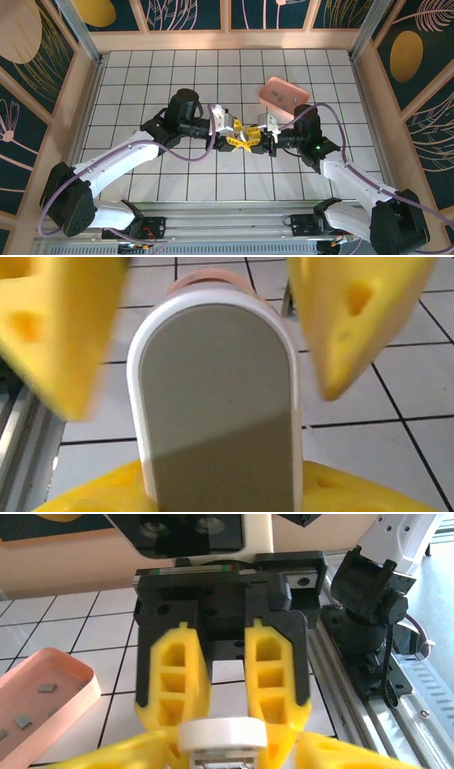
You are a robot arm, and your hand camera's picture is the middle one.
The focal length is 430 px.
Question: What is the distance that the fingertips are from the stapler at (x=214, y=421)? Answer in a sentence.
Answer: The separation between the fingertips and the stapler at (x=214, y=421) measures 3 cm.

